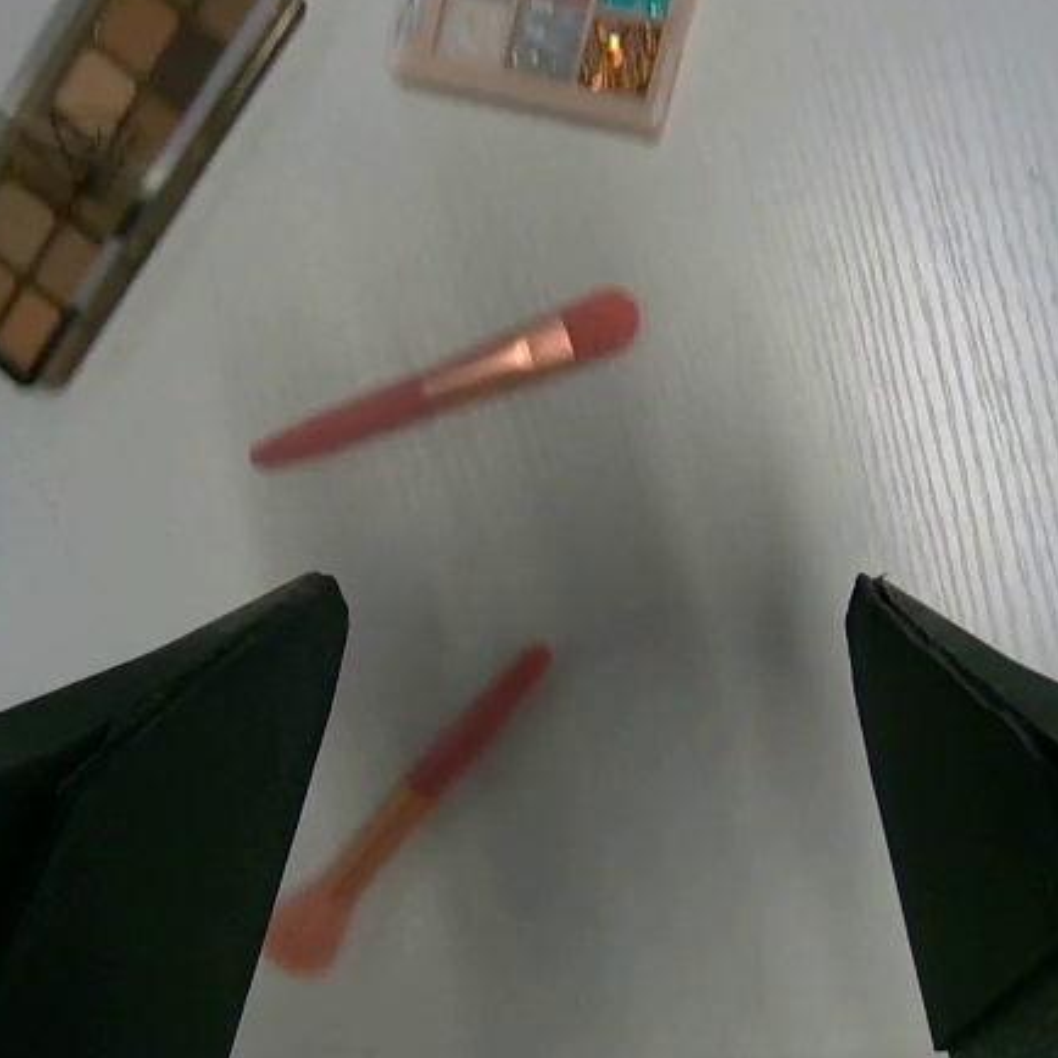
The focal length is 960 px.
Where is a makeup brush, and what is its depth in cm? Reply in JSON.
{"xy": [593, 330], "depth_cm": 23.7}
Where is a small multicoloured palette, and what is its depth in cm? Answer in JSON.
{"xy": [549, 3], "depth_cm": 23.3}
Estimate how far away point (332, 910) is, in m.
0.259
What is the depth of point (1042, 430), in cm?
22.6
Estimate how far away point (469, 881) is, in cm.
25.8
